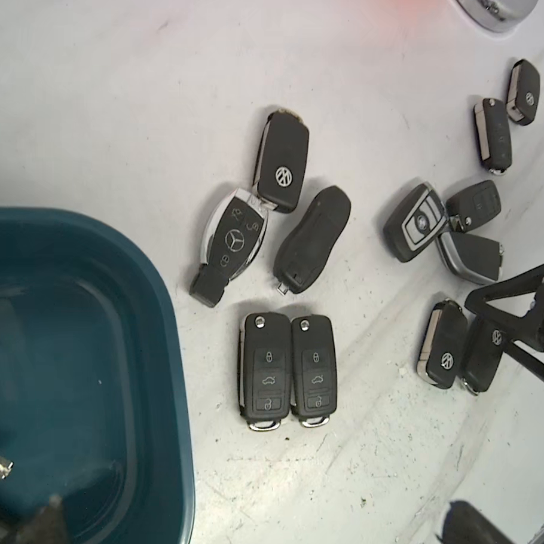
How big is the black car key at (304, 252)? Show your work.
Real span ≈ 8.1 cm
Endpoints: (279, 291), (344, 193)
Span in the image = sqrt((344 - 279)^2 + (291 - 193)^2) = 118 px
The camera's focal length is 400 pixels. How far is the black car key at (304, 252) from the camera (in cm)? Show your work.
Depth = focal length * real span / span in the image = 400 * 8.1 / 118 = 27.5 cm
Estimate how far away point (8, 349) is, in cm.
19.9
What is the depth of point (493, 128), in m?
0.378
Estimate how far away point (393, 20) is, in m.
0.354
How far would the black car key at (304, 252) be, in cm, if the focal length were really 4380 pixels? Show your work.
Depth = focal length * real span / span in the image = 4380 * 8.1 / 118 = 300.7 cm
